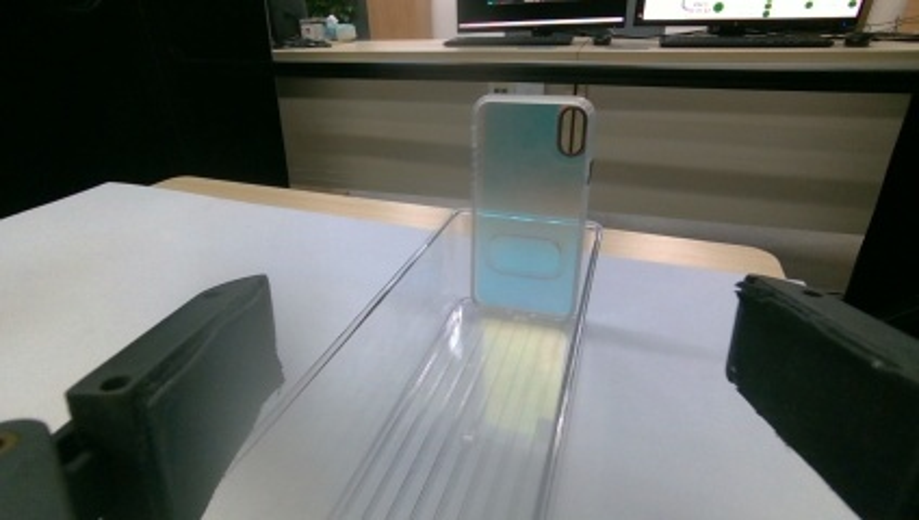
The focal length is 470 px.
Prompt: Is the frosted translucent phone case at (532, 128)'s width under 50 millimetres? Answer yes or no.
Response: no

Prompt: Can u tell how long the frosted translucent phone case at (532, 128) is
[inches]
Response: about 5.7 inches

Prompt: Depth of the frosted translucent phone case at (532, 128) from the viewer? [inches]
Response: about 11.1 inches

